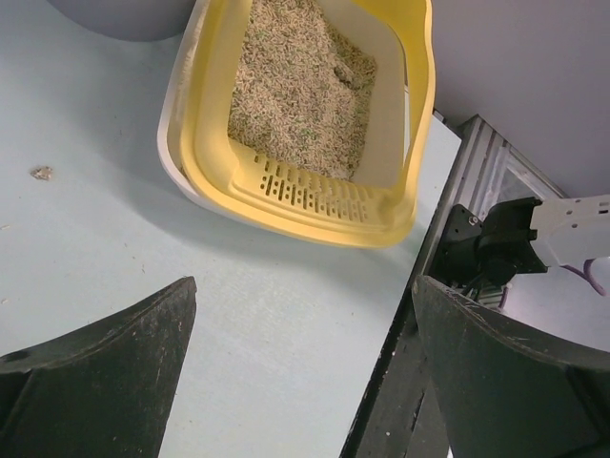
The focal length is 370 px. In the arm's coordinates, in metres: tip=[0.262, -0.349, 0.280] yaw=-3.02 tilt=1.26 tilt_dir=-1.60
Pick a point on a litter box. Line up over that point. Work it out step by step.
Litter box: at (221, 174)
Going straight down, the gripper lands at: (202, 331)
Error right in the picture ≈ -0.009 m (measured parallel to the ground, though from here the point appears right of the landing spot)
Error up in the picture ≈ 0.128 m
Picture right, in the arm's axes = (cos(yaw), sin(yaw)) = (cos(-3.02), sin(-3.02)) = (-0.993, -0.121)
Picture up, in the arm's axes = (-sin(yaw), cos(yaw)) = (0.121, -0.993)
Move = error right × picture right + error up × picture up = -0.009 × (-0.993, -0.121) + 0.128 × (0.121, -0.993) = (0.024, -0.126) m
Goal = tip + move = (0.262, -0.349) + (0.024, -0.126) = (0.286, -0.475) m
Length of the move = √(0.024² + (-0.126)²) = 0.128 m
Lined up already (within 0.02 m)? 0.128 ≥ 0.02, so no
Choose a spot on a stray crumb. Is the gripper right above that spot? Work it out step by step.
Stray crumb: at (43, 172)
Going straight down, the gripper lands at: (202, 331)
Error right in the picture ≈ -0.165 m
Error up in the picture ≈ 0.146 m
Picture right, in the arm's axes = (cos(yaw), sin(yaw)) = (cos(-3.02), sin(-3.02)) = (-0.993, -0.121)
Picture up, in the arm's axes = (-sin(yaw), cos(yaw)) = (0.121, -0.993)
Move = error right × picture right + error up × picture up = -0.165 × (-0.993, -0.121) + 0.146 × (0.121, -0.993) = (0.182, -0.125) m
Goal = tip + move = (0.262, -0.349) + (0.182, -0.125) = (0.444, -0.474) m
Length of the move = √(0.182² + (-0.125)²) = 0.221 m
Lined up (within 0.02 m)? 0.221 ≥ 0.02, so no
